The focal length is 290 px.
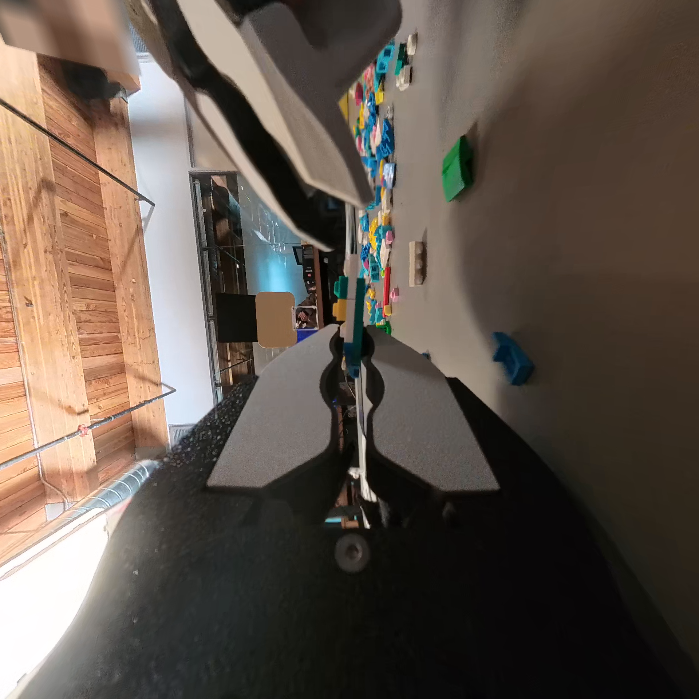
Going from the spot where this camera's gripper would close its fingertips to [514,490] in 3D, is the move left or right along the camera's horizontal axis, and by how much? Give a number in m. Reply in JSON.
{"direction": "right", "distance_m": 0.035}

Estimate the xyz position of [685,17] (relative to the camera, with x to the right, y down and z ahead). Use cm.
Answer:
(4.9, -4.8, 4.2)

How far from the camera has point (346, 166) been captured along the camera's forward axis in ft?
0.309

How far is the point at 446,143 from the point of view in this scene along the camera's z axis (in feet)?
0.406

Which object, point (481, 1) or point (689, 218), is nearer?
point (689, 218)

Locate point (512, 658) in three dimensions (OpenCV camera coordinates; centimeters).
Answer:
(2.2, 4.1, 3.9)

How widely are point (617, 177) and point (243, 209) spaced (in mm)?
4509

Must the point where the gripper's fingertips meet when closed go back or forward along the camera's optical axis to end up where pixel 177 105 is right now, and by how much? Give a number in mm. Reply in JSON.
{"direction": "forward", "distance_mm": 3524}

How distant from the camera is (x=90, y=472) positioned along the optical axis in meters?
2.726

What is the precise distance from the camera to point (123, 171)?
3.597m

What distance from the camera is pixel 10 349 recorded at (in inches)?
96.92

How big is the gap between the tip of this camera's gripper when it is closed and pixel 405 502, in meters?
0.088

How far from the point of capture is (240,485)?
0.209ft

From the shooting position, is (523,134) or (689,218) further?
(523,134)

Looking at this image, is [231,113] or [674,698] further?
[231,113]

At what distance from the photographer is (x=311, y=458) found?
6.9cm

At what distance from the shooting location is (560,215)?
2.64 inches

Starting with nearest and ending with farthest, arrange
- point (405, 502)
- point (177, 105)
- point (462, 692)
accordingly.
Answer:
point (462, 692) → point (405, 502) → point (177, 105)

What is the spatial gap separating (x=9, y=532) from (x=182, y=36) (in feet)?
12.567

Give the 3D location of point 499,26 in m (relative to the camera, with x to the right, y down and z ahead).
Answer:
(0.043, -0.093, 0.084)

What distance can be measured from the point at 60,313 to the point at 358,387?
10.500 feet

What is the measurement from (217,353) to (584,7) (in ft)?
14.443

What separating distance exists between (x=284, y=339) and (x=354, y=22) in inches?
69.28

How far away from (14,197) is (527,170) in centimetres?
387.5

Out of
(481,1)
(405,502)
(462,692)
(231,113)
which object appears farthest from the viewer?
(231,113)

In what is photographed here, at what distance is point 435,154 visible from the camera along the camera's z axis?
138 mm

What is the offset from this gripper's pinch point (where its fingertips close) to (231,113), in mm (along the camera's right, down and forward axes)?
(-52, -93, -16)
